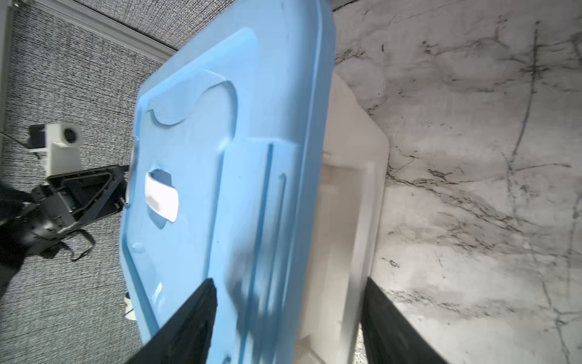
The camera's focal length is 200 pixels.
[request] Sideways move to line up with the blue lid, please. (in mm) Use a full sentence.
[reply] The left/right gap between the gripper fingers and the blue lid measures 26 millimeters left.
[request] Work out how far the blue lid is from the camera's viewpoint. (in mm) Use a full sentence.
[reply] Measured from the camera, the blue lid is 109 millimeters away.
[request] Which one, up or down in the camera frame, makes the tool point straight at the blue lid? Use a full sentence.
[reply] To point right at the blue lid, the image-frame shift for the gripper is up.
